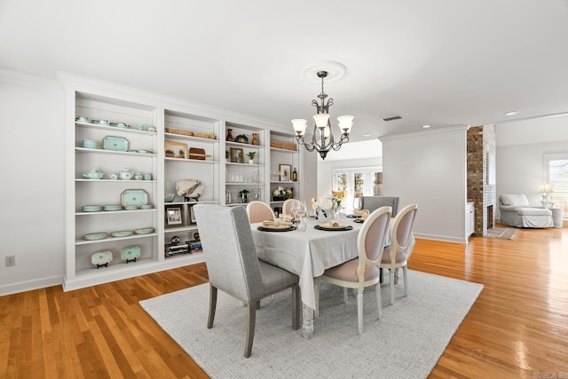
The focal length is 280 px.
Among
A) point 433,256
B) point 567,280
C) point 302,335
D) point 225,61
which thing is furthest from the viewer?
point 433,256

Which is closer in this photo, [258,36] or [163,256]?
[258,36]

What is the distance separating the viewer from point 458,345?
1979mm

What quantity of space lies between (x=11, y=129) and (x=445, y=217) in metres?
6.82

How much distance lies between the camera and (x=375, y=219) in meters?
2.15

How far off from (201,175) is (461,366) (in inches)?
150

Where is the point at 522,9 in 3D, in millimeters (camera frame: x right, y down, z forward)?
(1589, -1202, 1852)

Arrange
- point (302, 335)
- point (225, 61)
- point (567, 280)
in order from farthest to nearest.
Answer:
1. point (567, 280)
2. point (225, 61)
3. point (302, 335)

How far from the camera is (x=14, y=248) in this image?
2.97m

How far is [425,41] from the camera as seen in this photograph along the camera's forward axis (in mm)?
2250

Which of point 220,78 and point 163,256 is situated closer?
point 220,78

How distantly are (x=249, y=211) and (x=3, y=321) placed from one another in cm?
234

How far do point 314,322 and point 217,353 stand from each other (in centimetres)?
82

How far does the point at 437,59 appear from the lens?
102 inches

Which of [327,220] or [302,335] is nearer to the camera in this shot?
[302,335]

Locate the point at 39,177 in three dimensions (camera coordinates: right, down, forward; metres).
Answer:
(-2.73, -0.13, 3.10)

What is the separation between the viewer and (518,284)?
3.18 m

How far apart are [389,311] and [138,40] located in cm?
315

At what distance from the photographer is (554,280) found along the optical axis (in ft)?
10.9

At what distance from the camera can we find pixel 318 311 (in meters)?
2.35

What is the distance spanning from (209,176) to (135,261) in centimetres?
160

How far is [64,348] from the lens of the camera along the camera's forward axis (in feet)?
6.37

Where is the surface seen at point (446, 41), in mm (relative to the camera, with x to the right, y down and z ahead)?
(1322, -1203, 2254)
